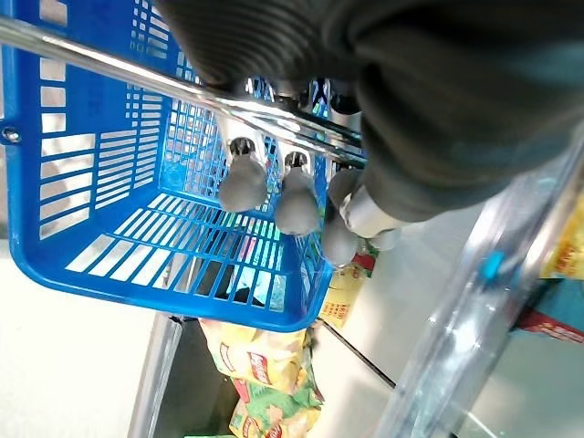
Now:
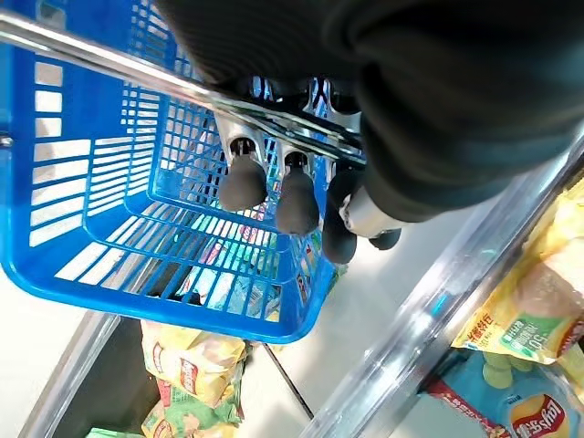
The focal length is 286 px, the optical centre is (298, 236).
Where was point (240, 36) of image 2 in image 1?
on the gripper
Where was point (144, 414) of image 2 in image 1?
[229, 415]
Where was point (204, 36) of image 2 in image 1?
on the gripper
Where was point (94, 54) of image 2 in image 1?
moved
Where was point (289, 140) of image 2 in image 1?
on the gripper
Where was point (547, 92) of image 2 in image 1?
on the gripper
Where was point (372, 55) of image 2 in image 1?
on the gripper
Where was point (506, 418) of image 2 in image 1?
out of view
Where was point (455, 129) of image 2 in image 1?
on the gripper
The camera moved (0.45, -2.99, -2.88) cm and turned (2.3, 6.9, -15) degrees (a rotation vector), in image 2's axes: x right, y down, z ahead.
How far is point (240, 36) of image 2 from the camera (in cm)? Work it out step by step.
Match in image 1: it moves with the camera, so can't triangulate
Depth by eye ≈ 6.7 cm
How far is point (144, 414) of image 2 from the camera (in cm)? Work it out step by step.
Match in image 1: (229, 415)
Lens distortion: small
With the camera's turn undone = (229, 415) rotated by (-2.3, -6.9, 15) degrees = (140, 410)
Shift in x = 140 − 144 = -4 px, too small to triangulate
Depth by eye ≈ 72.0 cm
